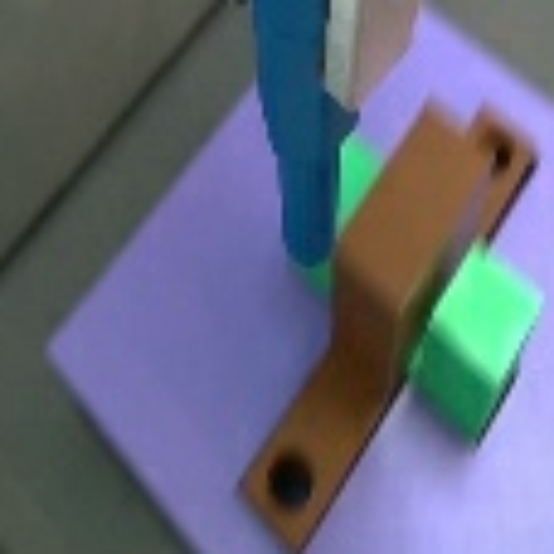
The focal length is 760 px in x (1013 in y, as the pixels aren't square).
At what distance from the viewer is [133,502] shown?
38.0 centimetres

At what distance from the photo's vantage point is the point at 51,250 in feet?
1.41

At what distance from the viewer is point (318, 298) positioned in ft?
1.15

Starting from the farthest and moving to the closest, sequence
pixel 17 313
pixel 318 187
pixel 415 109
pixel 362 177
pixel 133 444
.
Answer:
pixel 17 313 → pixel 415 109 → pixel 133 444 → pixel 362 177 → pixel 318 187

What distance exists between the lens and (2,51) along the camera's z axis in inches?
16.01

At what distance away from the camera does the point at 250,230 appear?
1.192 feet

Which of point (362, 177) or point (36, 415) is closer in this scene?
point (362, 177)

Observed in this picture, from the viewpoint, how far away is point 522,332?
281mm

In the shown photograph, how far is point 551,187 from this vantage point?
361mm

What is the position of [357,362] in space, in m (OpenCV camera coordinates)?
(0.033, 0.025, 0.318)

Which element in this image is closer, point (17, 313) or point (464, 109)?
point (464, 109)

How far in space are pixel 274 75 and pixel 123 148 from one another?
1.011 ft

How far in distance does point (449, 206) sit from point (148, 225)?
15.6 centimetres

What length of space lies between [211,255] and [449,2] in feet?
0.70

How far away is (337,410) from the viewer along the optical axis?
32.2 cm

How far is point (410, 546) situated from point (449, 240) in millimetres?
99

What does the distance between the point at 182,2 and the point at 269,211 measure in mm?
149

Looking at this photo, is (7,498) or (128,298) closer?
(128,298)

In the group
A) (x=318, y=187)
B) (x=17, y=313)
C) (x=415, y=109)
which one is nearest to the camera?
(x=318, y=187)

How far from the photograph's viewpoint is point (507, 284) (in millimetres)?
287

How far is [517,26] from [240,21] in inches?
6.74

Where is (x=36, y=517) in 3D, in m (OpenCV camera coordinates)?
(-0.118, 0.087, 0.381)

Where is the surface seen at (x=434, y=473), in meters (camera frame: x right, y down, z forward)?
(0.065, 0.060, 0.322)
